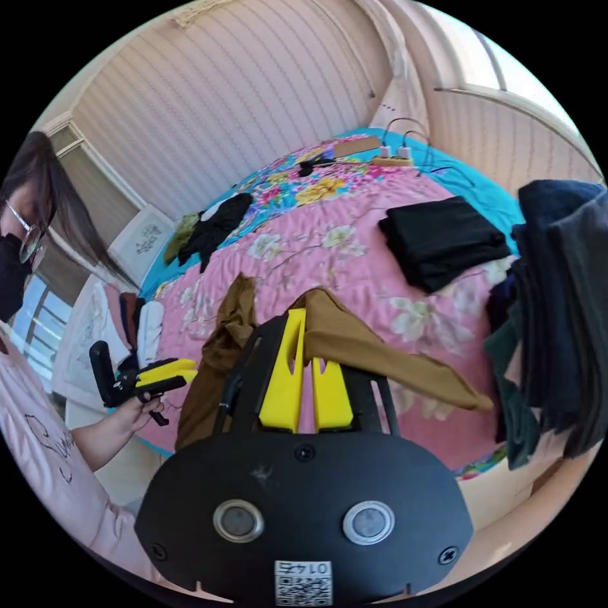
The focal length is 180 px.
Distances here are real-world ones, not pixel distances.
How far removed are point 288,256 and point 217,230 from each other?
616 millimetres

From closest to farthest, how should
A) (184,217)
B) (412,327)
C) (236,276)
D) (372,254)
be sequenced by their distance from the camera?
(412,327), (372,254), (236,276), (184,217)

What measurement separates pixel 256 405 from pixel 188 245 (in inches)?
47.68

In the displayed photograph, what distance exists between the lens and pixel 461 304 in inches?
10.26

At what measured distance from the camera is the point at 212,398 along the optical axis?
0.38 m

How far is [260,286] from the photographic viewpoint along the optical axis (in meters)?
0.51

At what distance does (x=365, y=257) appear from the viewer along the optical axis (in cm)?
41.2

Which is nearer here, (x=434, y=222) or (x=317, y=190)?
(x=434, y=222)

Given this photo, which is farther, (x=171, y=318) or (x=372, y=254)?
(x=171, y=318)

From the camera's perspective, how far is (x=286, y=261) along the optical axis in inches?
20.05

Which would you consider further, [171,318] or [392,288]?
[171,318]

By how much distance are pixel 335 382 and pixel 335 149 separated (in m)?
1.32

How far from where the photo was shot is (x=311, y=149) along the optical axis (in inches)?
43.08

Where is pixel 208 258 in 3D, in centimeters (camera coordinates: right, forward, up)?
(-43.5, 75.9, 20.8)

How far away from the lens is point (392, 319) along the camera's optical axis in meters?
0.31

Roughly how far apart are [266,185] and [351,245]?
0.88m

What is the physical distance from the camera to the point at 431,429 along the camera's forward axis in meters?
0.19

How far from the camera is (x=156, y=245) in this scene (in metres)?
1.36

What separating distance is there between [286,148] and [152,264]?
1534mm

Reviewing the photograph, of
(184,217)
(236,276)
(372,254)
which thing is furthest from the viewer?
(184,217)

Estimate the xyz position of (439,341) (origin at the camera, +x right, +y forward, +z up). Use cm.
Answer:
(22.7, 25.3, -6.1)

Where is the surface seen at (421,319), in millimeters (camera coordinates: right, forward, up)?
(210, 285, -26)

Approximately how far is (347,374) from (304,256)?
0.44 meters
